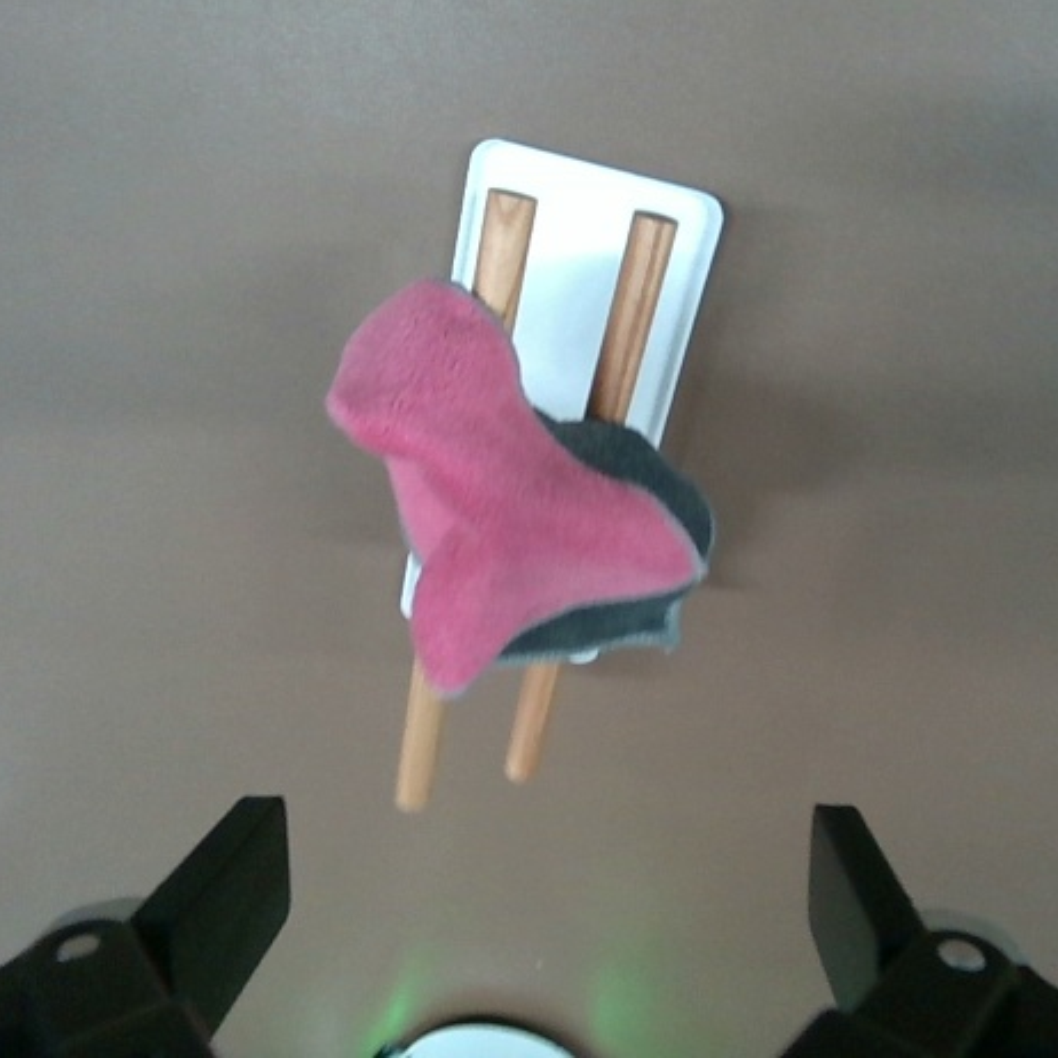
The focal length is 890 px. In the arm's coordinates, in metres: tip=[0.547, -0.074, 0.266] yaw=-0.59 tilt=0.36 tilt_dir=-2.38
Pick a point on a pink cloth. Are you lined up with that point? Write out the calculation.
Pink cloth: pixel (520, 532)
Where the gripper would land: (603, 559)
Error right in the picture ≈ -0.024 m
Error up in the picture ≈ 0.012 m
Picture right, in the arm's axes = (cos(yaw), sin(yaw)) = (cos(-0.59), sin(-0.59)) = (0.831, -0.556)
Picture up, in the arm's axes = (-sin(yaw), cos(yaw)) = (0.556, 0.831)
Move = error right · picture right + error up · picture up = -0.024 · (0.831, -0.556) + 0.012 · (0.556, 0.831) = (-0.013, 0.023) m
Goal = tip + move = (0.547, -0.074) + (-0.013, 0.023) = (0.534, -0.051) m
Length of the move = √((-0.013)² + 0.023²) = 0.026 m
Lined up (within 0.02 m)? 0.026 ≥ 0.02, so no
